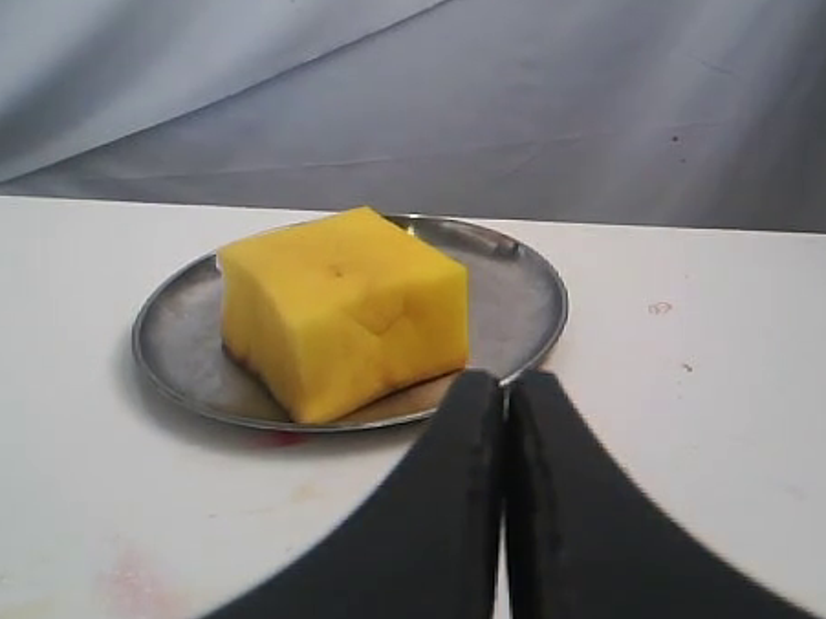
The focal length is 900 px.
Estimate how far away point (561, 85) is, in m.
1.198
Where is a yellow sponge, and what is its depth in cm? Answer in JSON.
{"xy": [341, 308], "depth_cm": 46.4}
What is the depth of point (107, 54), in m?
1.186
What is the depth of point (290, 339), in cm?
45.4
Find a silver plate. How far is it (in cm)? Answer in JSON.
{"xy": [517, 290], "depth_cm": 58.9}
